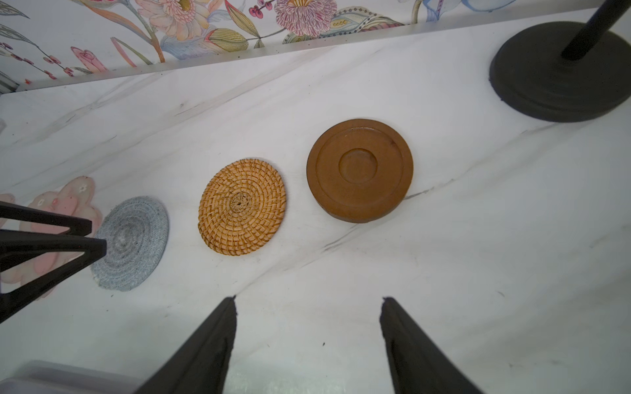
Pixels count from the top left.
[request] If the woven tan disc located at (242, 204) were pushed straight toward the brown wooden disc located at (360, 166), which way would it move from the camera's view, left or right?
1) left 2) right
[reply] 2
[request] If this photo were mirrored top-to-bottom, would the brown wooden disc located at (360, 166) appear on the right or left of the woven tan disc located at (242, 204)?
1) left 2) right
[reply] 2
